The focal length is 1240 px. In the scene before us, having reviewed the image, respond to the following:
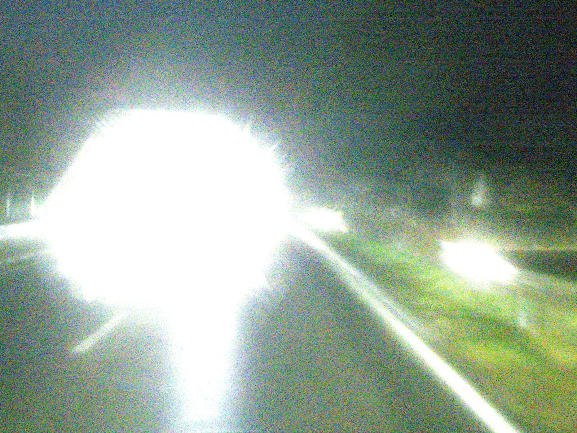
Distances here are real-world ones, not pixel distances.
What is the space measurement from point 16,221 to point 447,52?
16.0 m

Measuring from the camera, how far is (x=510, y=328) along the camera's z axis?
15.8 metres

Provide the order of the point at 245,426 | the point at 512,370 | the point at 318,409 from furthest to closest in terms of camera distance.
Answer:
the point at 512,370 > the point at 318,409 > the point at 245,426

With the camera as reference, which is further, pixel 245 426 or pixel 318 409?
pixel 318 409

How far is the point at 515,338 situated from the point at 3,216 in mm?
22171

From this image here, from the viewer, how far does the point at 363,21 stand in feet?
135

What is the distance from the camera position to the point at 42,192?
38997mm

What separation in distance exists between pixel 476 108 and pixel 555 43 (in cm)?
1050

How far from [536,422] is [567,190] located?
9.29 m

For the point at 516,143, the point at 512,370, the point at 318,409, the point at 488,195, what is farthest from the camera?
the point at 516,143

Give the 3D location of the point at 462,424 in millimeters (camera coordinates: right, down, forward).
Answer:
(1173, 1398, 8343)

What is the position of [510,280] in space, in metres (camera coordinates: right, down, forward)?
(3.05, 0.88, 16.99)

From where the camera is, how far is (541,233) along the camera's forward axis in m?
17.2

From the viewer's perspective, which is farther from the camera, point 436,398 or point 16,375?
point 16,375

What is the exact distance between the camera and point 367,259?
27.6m

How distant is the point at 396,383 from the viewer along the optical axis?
33.6 feet

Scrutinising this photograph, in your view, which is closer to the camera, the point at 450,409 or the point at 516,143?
the point at 450,409

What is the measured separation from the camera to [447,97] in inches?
1902

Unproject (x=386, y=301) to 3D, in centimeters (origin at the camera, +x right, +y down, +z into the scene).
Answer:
(142, 122, 1793)

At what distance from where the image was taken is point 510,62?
125ft

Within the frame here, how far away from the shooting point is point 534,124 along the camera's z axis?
28.8 m

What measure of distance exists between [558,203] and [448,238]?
15.5 feet

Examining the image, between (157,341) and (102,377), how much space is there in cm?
284
